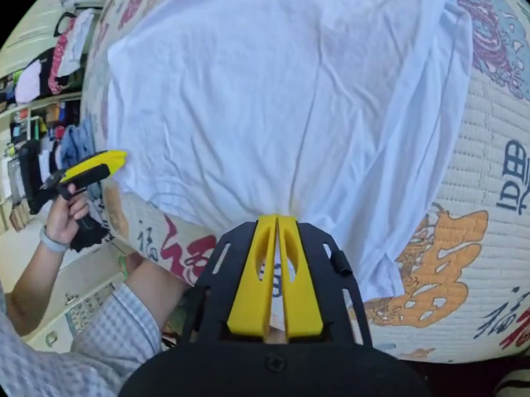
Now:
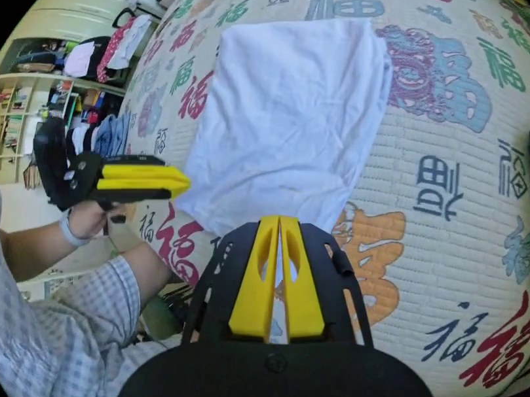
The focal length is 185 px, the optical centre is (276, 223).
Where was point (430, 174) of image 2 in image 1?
[513, 164]
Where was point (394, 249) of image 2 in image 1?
[472, 251]
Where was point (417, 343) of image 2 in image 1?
[472, 327]
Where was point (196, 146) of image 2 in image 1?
[178, 137]
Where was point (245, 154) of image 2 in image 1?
[262, 138]
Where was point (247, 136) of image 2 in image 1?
[260, 109]
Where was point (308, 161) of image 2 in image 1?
[375, 144]
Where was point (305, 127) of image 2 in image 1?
[361, 88]
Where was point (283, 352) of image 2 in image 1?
on the gripper
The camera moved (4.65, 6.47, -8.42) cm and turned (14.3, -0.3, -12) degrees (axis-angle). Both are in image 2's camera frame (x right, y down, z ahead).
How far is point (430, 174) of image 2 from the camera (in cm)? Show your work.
Same point in image 1: (513, 164)
Lens distortion: too large to triangulate
Depth ≈ 15.9 cm
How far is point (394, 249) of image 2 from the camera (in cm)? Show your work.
Same point in image 1: (472, 251)
Lens distortion: too large to triangulate
Depth ≈ 18.4 cm
